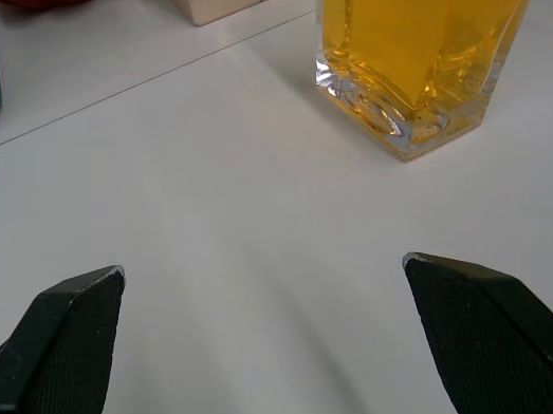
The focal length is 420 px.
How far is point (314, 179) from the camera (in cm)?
22.2
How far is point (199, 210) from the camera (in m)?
0.222
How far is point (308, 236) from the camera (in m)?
0.200
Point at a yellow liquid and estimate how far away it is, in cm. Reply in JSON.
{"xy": [422, 44], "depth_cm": 18.1}
